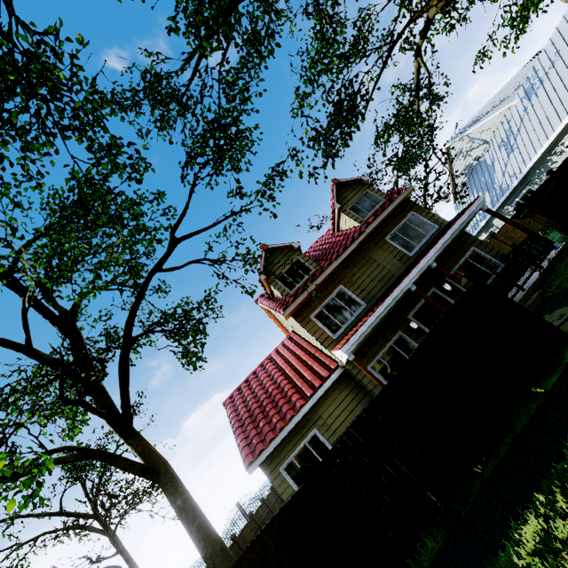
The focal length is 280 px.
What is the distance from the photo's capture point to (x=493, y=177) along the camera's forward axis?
2128cm

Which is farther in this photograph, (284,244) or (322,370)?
(284,244)

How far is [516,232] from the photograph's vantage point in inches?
688

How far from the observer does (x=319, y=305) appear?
12.2 m

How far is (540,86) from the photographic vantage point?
16359 millimetres

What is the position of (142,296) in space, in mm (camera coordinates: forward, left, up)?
(9609, 4790, -435)

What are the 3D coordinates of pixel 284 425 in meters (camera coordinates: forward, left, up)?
(10.83, -0.02, -5.40)

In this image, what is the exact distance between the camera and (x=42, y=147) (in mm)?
7266

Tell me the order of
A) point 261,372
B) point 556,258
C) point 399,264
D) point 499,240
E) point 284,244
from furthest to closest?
1. point 499,240
2. point 261,372
3. point 284,244
4. point 399,264
5. point 556,258

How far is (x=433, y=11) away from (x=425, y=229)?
745 cm

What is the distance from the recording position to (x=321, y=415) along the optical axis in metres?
11.3

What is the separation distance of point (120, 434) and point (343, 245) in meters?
11.2

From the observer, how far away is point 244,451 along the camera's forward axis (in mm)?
11109

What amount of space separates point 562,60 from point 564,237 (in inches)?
437

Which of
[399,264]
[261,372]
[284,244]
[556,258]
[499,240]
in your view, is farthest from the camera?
[499,240]

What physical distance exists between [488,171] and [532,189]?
3833 millimetres

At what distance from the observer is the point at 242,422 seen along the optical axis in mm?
12672

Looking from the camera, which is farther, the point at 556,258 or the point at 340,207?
the point at 340,207

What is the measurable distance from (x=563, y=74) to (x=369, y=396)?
63.8 ft

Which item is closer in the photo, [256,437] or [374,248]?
[256,437]

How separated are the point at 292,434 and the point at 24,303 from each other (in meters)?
10.2

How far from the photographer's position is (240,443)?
457 inches

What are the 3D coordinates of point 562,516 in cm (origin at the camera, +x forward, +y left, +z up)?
(326, -320, -267)
